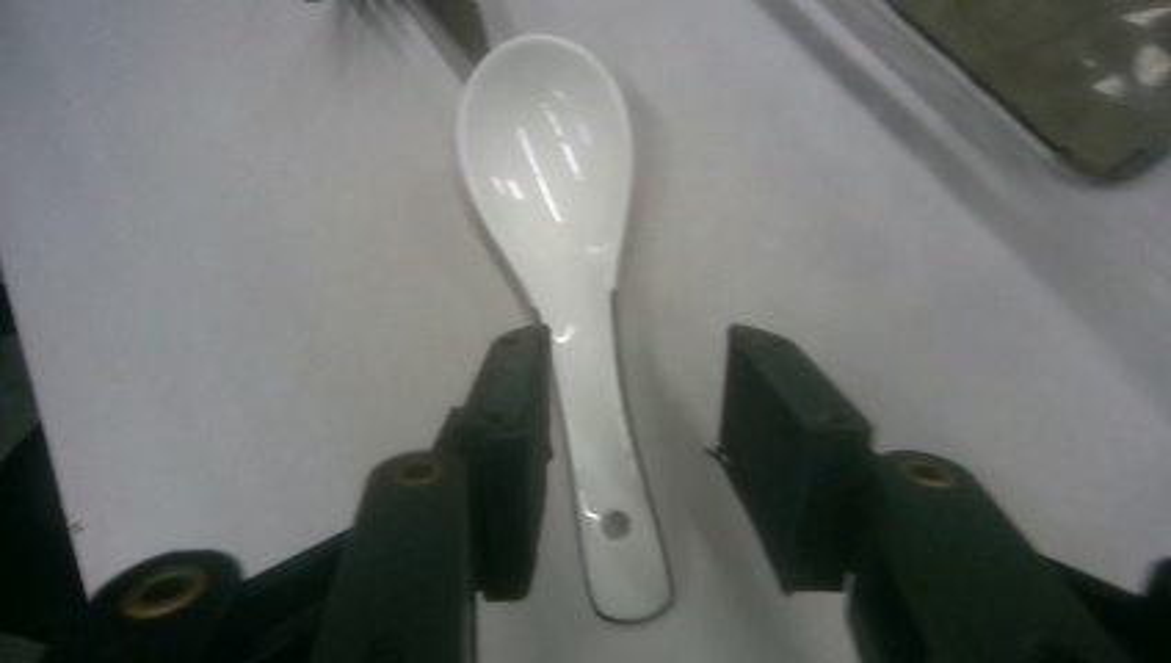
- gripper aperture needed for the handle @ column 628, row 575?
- around 15 mm
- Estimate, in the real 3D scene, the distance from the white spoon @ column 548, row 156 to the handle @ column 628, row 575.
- around 102 mm
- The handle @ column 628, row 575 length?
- around 71 mm
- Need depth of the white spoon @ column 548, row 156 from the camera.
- around 153 mm
